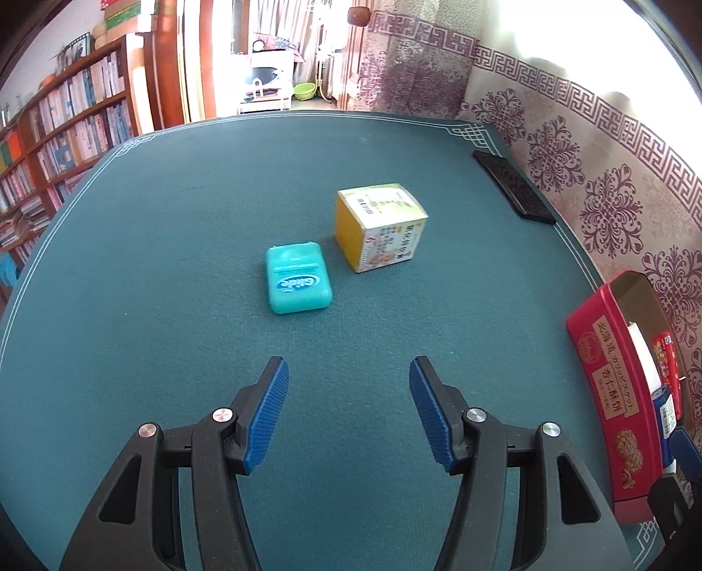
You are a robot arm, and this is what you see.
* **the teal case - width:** 3.8 centimetres
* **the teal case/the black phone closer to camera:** the teal case
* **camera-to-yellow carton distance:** 16.5 centimetres
